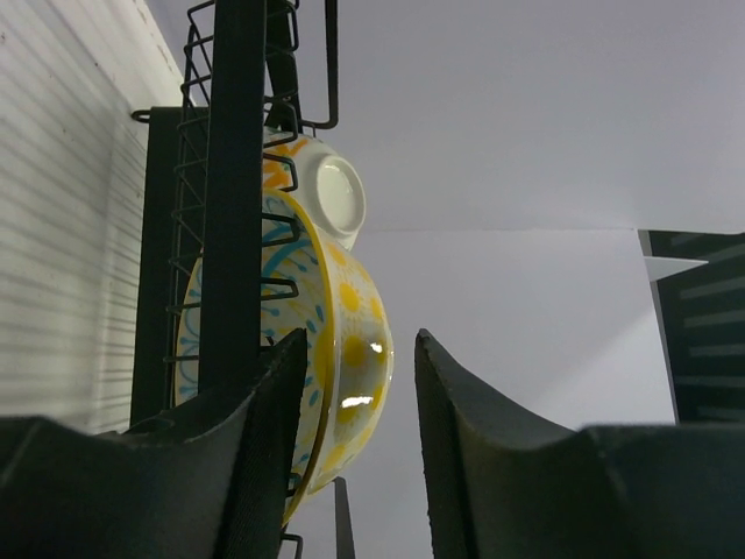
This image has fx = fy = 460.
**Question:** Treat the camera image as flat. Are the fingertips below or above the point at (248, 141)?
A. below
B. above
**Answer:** A.

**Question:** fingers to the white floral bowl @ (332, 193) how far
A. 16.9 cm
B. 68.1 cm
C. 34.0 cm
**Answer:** A.

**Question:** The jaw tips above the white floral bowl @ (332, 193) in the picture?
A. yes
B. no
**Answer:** B.

